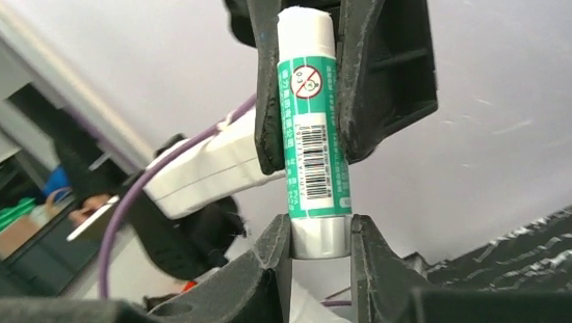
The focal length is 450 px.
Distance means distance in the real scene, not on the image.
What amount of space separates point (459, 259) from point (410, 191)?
5.59 inches

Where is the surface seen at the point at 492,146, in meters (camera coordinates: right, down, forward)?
(0.329, -0.023, 0.682)

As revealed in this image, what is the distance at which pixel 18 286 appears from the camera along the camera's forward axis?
2.220 meters

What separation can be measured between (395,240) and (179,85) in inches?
18.30

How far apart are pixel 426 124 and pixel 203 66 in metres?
0.366

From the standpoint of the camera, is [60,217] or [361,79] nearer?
[361,79]

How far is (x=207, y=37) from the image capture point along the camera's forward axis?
0.713 metres

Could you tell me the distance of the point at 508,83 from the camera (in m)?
0.629

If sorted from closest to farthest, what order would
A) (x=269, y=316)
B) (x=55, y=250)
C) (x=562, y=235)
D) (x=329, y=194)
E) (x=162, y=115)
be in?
1. (x=269, y=316)
2. (x=329, y=194)
3. (x=562, y=235)
4. (x=162, y=115)
5. (x=55, y=250)

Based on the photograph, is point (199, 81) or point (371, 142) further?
point (199, 81)

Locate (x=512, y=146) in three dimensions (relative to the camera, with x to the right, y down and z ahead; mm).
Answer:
(358, -23, 673)

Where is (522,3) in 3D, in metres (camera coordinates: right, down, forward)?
(0.320, -0.215, 0.574)

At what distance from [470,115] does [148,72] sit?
52.1cm

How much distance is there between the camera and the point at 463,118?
2.209 ft

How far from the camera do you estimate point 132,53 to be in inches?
29.91

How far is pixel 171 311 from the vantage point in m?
0.072

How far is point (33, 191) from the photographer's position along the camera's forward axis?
277.9 centimetres

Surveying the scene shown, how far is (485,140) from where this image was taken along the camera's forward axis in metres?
0.680

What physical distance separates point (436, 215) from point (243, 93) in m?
0.390

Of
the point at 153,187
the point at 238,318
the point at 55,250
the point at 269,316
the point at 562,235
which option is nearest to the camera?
the point at 238,318

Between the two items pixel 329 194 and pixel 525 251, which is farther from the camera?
pixel 525 251

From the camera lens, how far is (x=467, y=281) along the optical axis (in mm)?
680

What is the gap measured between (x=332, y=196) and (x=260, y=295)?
5.0 centimetres
